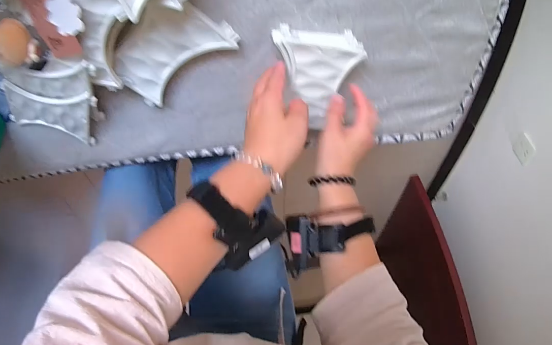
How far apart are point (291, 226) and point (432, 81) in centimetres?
30.9

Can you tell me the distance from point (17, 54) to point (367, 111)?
1.374 ft

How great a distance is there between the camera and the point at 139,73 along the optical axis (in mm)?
333

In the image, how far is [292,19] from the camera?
1.101 ft

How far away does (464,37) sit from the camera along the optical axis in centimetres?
35.9

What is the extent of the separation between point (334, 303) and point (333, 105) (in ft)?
0.77

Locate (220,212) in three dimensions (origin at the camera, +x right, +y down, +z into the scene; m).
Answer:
(-0.047, 0.034, 0.261)

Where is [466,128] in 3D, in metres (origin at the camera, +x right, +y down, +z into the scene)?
(0.769, -0.183, 1.074)

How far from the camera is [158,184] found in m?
0.51

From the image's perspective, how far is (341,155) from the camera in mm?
369

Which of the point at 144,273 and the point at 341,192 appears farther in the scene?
the point at 341,192

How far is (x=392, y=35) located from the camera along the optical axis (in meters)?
0.36

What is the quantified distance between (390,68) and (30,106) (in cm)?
49.7

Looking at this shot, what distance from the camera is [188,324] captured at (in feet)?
1.43

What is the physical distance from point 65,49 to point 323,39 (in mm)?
289

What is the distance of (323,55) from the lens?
1.135ft

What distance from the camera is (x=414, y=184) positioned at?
1280 mm

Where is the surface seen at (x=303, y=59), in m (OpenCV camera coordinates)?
(0.034, -0.131, 0.348)

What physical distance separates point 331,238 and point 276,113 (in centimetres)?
16.0

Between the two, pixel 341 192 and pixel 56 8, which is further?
pixel 341 192
